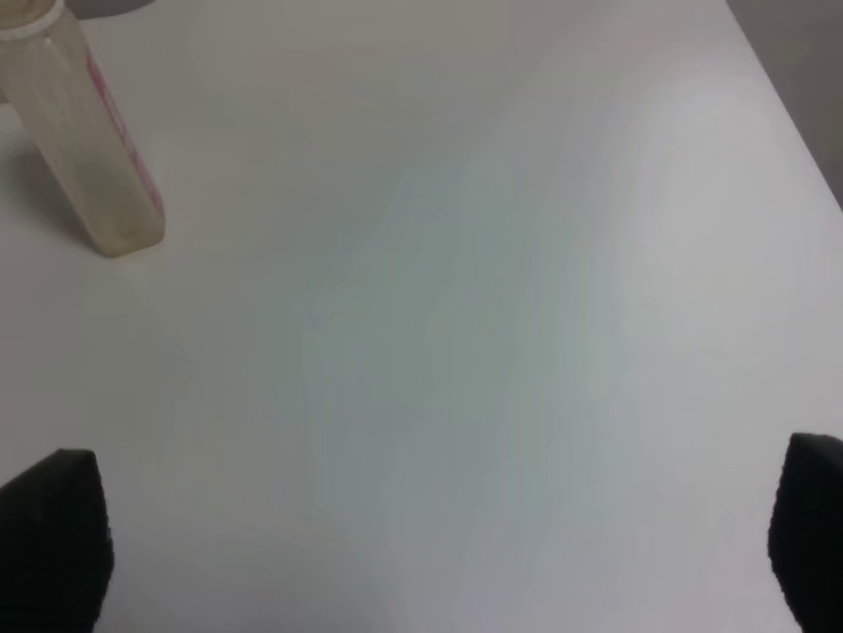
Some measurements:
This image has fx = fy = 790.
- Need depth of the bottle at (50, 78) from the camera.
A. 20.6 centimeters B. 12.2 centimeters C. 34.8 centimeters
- C
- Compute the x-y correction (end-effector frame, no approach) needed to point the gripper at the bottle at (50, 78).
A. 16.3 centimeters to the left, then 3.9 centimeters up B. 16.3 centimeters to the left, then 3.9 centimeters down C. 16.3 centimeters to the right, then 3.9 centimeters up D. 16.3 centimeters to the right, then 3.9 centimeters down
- A
